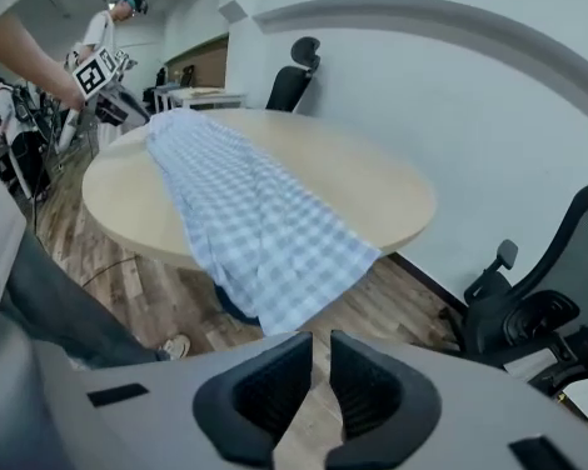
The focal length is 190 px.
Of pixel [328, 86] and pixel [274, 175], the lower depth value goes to pixel [274, 175].
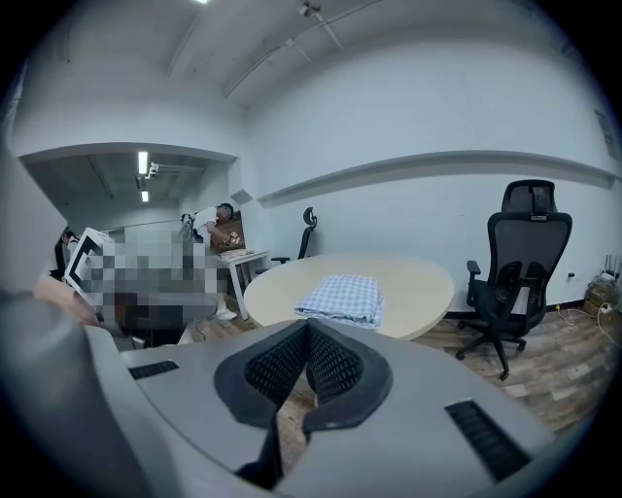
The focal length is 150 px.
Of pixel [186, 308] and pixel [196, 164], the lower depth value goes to pixel [186, 308].
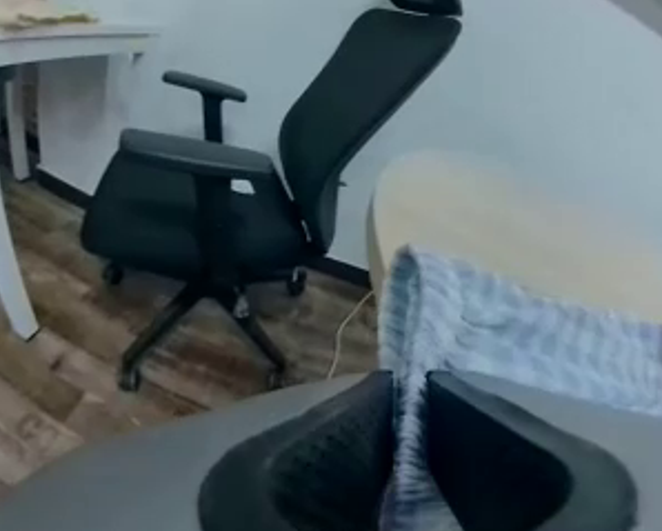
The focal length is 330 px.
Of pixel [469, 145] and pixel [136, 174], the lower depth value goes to pixel [136, 174].
